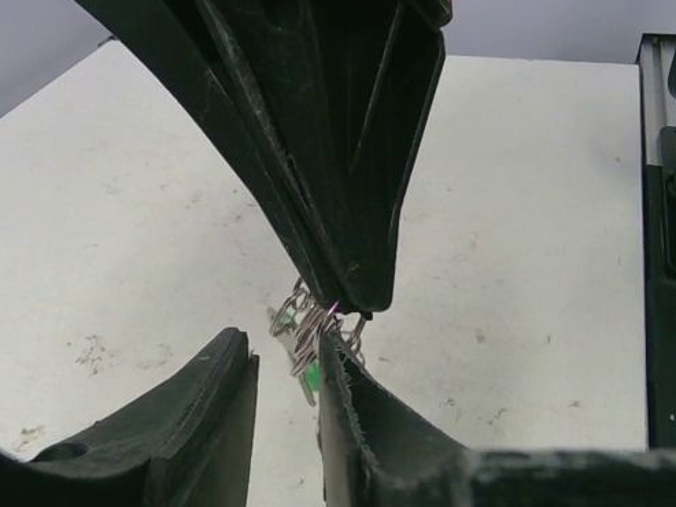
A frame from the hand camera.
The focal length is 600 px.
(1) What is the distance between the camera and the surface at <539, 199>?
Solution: 502 mm
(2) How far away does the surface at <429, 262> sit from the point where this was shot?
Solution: 453 mm
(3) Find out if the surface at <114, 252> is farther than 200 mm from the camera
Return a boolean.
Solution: True
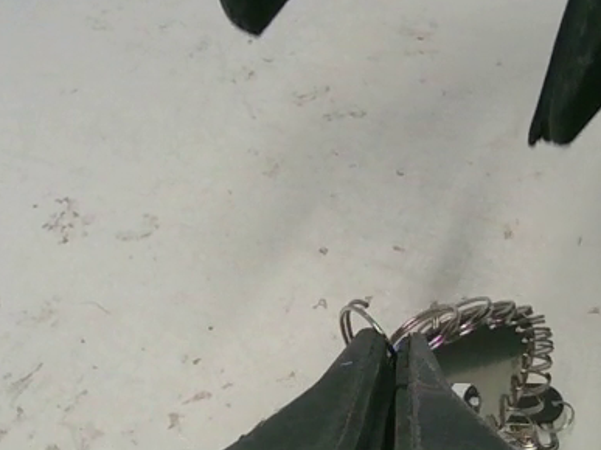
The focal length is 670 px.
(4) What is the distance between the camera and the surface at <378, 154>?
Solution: 442 mm
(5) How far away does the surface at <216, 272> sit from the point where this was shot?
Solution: 391 mm
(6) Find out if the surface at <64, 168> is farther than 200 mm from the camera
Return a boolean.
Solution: True
